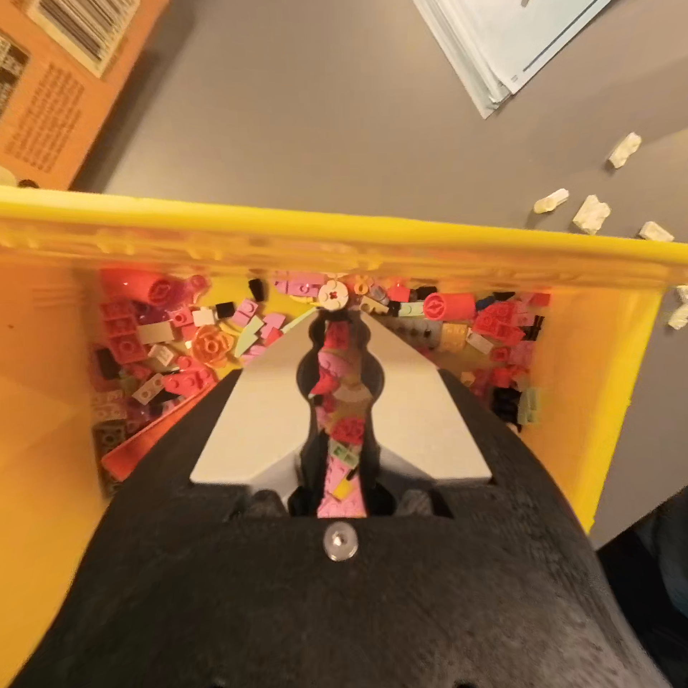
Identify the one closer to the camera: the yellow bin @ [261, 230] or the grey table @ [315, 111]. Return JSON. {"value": "yellow bin"}
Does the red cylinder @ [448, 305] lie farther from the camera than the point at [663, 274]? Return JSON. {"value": true}
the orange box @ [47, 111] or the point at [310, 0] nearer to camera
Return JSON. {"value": "orange box @ [47, 111]"}
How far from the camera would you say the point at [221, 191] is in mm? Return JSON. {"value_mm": 146}
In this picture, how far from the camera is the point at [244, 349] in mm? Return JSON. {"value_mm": 155}
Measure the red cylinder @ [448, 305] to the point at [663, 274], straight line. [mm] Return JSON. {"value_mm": 78}
